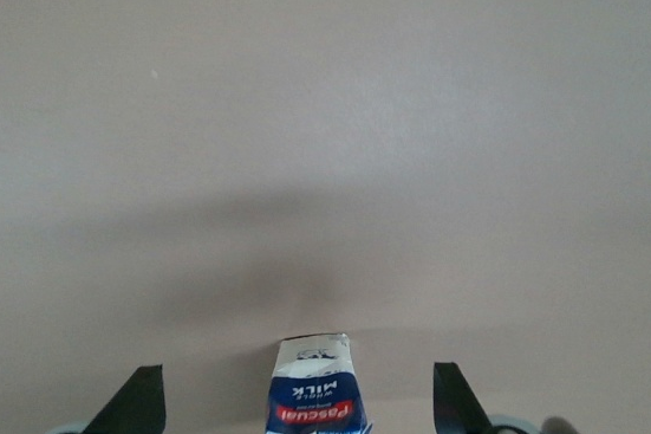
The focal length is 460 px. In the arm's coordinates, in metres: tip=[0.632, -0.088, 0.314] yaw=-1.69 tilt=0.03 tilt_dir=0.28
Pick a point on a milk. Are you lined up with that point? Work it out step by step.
Milk: at (316, 410)
Spot straight below the gripper: (319, 235)
Error right in the picture ≈ 0.000 m
Error up in the picture ≈ -0.103 m
Picture right, in the arm's axes = (cos(yaw), sin(yaw)) = (cos(-1.69), sin(-1.69)) = (-0.119, -0.993)
Picture up, in the arm's axes = (-sin(yaw), cos(yaw)) = (0.993, -0.119)
Move = error right × picture right + error up × picture up = 0.000 × (-0.119, -0.993) + (-0.103) × (0.993, -0.119) = (-0.102, 0.012) m
Target = tip + move = (0.632, -0.088) + (-0.102, 0.012) = (0.530, -0.076) m
Length of the move = √((-0.102)² + 0.012²) = 0.103 m
Lined up (within 0.02 m)? 0.103 ≥ 0.02, so no
